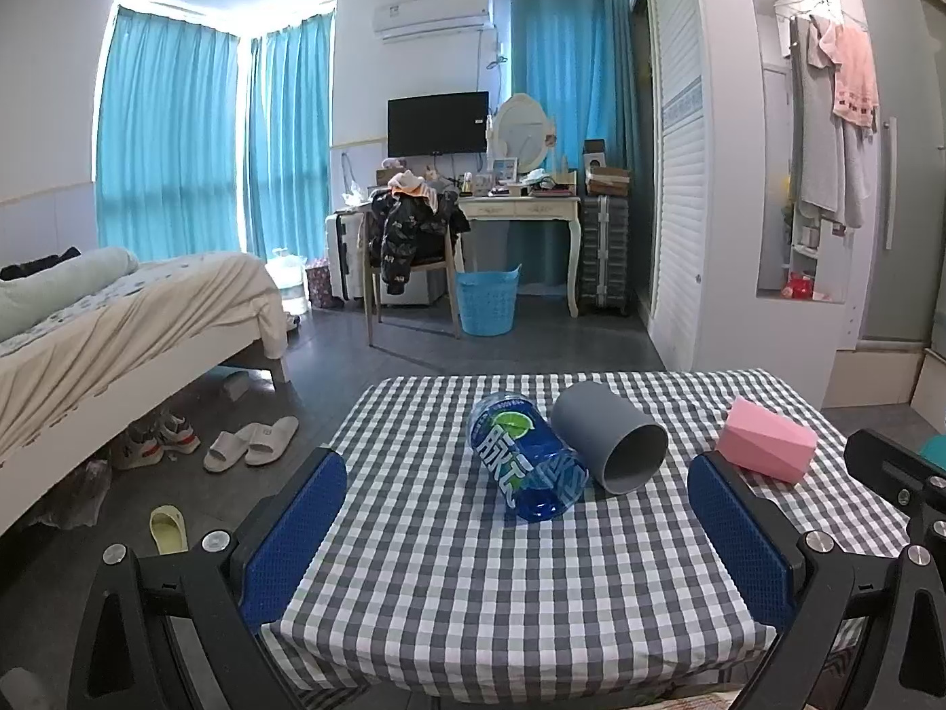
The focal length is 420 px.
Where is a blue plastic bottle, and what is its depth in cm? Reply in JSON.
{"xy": [540, 477], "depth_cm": 29.0}
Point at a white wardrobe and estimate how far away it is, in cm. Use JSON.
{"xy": [702, 29], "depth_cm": 95.5}
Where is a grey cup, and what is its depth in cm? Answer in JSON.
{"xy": [616, 440], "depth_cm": 31.5}
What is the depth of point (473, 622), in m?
0.22
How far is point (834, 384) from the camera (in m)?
1.28
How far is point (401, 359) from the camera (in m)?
1.92
